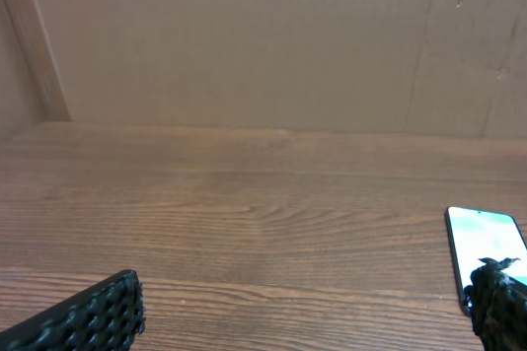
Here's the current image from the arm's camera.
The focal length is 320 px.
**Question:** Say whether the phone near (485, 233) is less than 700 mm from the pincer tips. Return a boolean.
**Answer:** True

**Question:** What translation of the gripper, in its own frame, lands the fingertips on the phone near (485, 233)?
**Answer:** Right: 209 mm; down: 143 mm; forward: 220 mm

